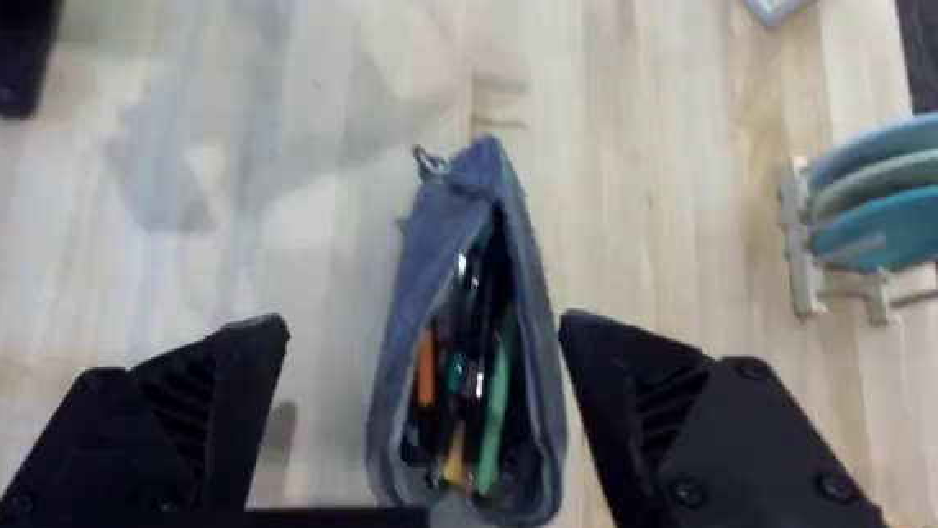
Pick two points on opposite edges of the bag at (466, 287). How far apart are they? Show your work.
Physical size ≈ 21.5 cm
Edges: (466, 146), (466, 492)
Size in the image = 492 - 146 = 346 px
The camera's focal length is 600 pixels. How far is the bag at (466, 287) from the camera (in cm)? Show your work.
Depth = focal length × physical size / size in the image = 600 × 21.5 / 346 = 37.3 cm
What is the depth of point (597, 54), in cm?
48.3
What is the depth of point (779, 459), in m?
0.114
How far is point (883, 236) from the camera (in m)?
0.415
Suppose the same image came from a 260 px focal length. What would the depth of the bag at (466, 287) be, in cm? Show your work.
Depth = focal length × physical size / size in the image = 260 × 21.5 / 346 = 16.2 cm
